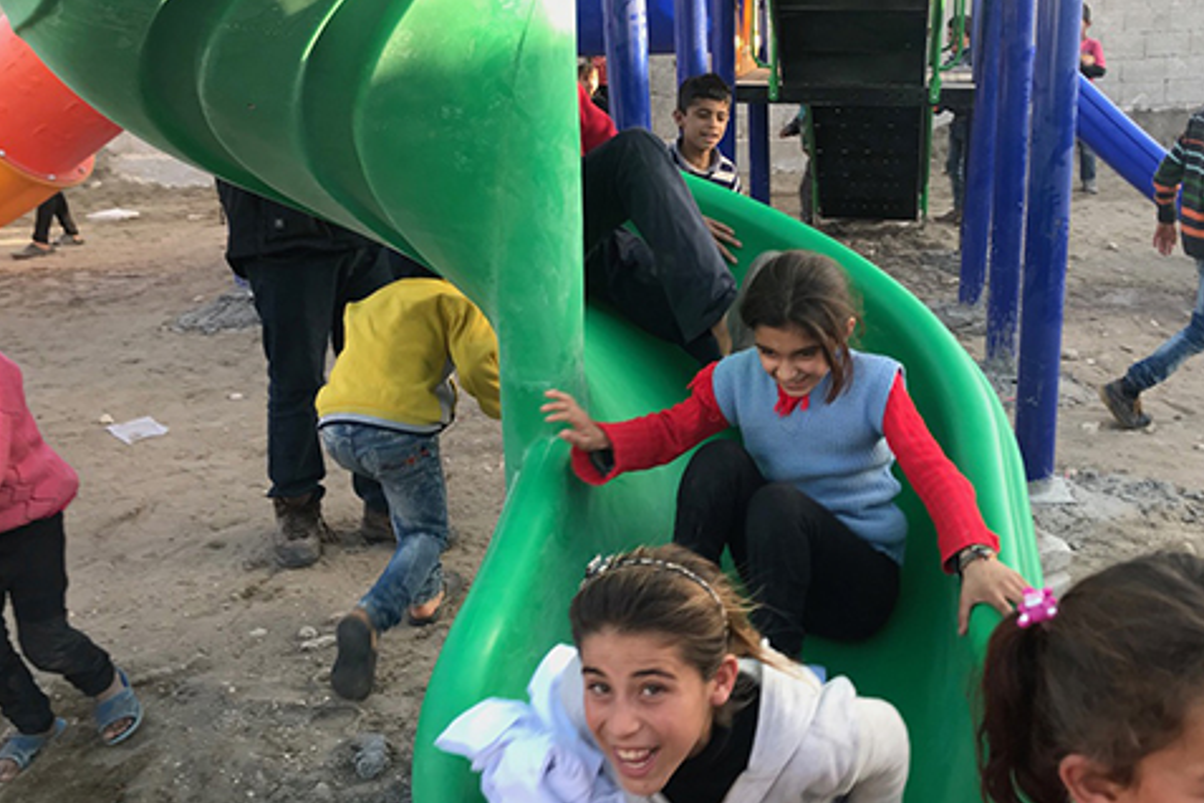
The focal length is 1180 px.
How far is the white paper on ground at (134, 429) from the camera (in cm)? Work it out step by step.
Endpoints: (113, 436), (165, 425)
True size ≈ 20.2 cm
Size in pixels = √((165 − 113)² + (436 − 425)²) = 53 px
Depth = focal length × true size ÷ size in pixels = 1180 × 20.2 ÷ 53 = 449.7 cm
